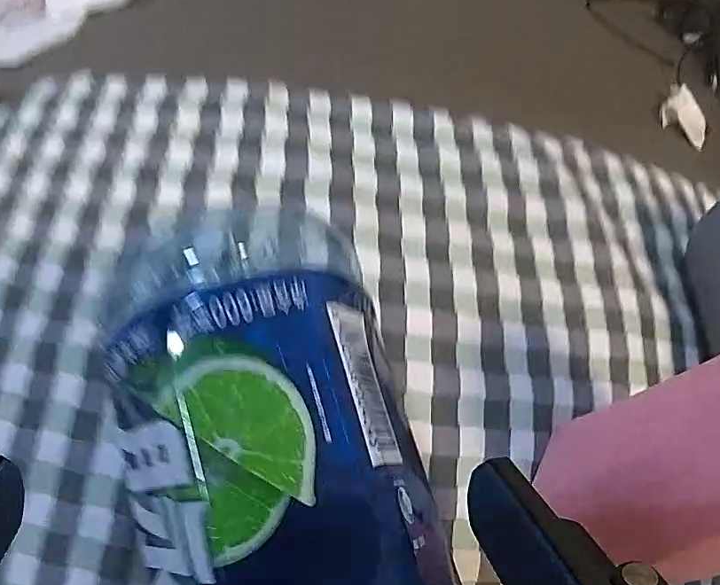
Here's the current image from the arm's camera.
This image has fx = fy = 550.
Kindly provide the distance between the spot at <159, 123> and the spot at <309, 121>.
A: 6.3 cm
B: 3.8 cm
A: 6.3 cm
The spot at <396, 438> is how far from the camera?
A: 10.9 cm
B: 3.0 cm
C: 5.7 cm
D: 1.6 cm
A: 10.9 cm
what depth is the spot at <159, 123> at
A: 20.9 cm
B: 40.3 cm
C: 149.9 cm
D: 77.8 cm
A: 20.9 cm
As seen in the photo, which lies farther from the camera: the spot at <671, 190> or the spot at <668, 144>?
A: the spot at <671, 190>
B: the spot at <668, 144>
B: the spot at <668, 144>
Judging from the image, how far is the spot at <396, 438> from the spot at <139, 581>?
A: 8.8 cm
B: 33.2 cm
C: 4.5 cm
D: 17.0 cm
A: 8.8 cm
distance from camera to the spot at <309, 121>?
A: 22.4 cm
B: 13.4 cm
A: 22.4 cm
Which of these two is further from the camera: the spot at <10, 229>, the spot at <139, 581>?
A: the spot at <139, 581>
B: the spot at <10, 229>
B: the spot at <10, 229>
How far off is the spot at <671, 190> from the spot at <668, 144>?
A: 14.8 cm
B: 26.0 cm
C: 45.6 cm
C: 45.6 cm
